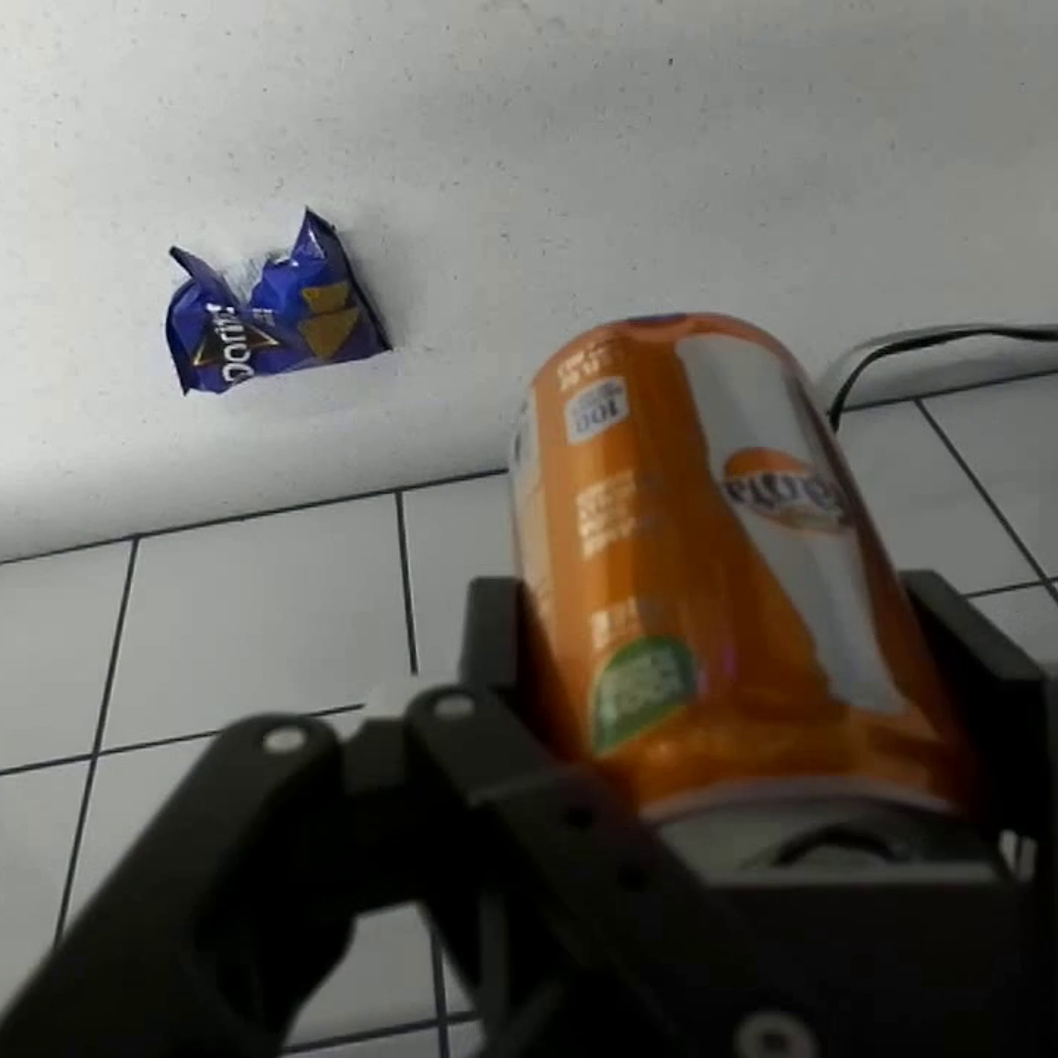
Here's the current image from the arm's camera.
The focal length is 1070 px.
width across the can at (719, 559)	4.9 centimeters.
